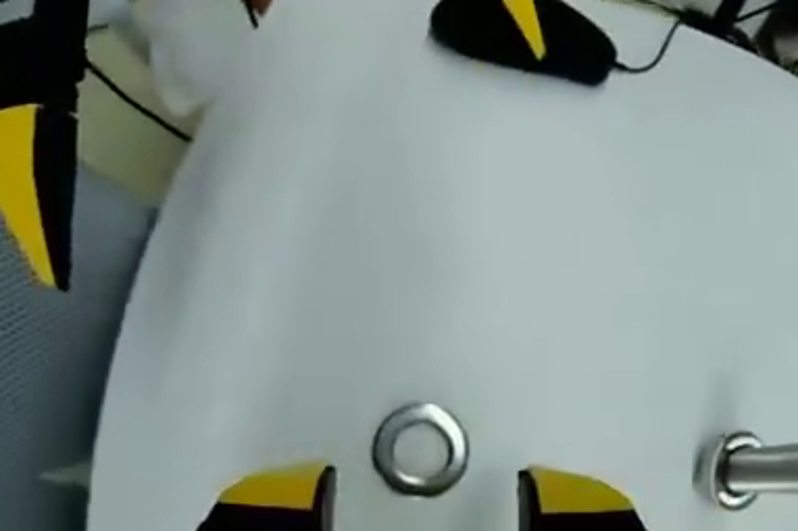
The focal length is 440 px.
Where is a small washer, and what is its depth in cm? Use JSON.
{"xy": [421, 415], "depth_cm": 16.2}
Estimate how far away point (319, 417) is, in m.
0.16
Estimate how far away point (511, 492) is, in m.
0.15
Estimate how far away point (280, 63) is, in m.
0.23
